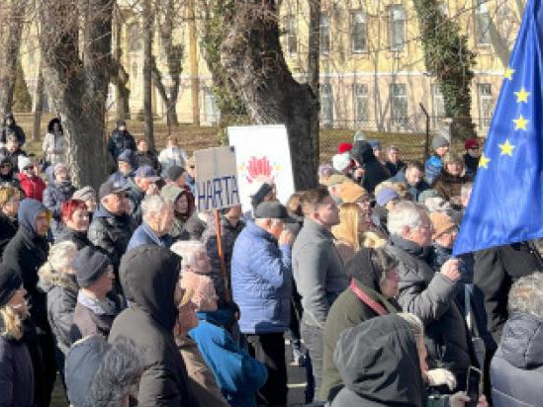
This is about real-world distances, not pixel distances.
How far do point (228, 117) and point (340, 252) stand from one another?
18694 mm

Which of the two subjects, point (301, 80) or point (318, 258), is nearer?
point (318, 258)

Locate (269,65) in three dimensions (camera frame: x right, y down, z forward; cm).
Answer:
(-2, -146, 1449)

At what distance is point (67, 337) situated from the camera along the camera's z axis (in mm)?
8534

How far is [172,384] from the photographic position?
584cm

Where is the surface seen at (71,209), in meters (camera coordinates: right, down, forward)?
(-1.52, 0.05, 10.47)

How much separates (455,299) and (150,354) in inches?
130

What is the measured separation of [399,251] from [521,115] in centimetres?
114

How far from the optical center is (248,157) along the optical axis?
12715mm

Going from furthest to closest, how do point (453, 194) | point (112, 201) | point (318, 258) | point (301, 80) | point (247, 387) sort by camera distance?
point (301, 80) > point (453, 194) > point (112, 201) > point (318, 258) > point (247, 387)

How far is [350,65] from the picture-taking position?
45031 millimetres

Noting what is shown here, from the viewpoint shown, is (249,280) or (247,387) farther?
(249,280)

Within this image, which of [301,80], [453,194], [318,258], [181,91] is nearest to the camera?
[318,258]

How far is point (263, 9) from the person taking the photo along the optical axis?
14135mm

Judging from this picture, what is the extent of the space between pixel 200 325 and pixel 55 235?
16.4 ft

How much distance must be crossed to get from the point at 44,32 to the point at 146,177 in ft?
13.4

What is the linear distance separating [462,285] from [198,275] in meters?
2.09

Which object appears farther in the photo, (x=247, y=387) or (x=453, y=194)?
(x=453, y=194)

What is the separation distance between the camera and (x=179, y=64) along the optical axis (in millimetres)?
42388

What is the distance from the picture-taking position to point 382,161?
1935cm

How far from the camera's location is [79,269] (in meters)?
7.87

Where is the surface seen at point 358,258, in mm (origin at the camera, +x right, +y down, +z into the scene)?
(473, 298, 7463)

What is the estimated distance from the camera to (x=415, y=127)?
36.5 m
